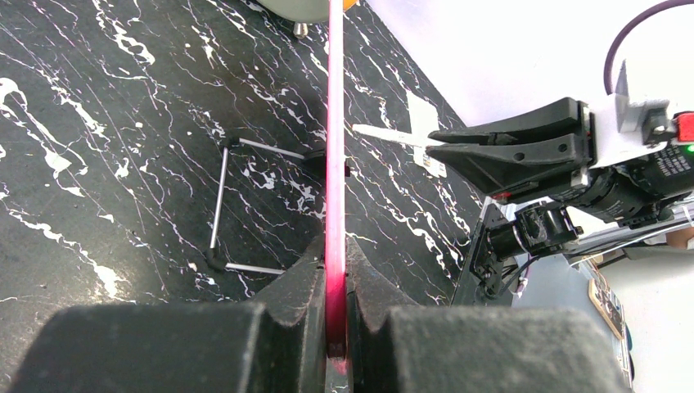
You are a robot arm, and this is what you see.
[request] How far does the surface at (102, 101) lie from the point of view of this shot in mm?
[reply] 337 mm
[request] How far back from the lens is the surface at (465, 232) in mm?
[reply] 635 mm
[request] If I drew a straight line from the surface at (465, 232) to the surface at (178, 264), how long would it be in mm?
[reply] 486 mm
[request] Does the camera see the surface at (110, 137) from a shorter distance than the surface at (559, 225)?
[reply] Yes
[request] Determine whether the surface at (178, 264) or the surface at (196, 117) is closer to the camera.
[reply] The surface at (178, 264)
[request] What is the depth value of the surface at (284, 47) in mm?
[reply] 531 mm
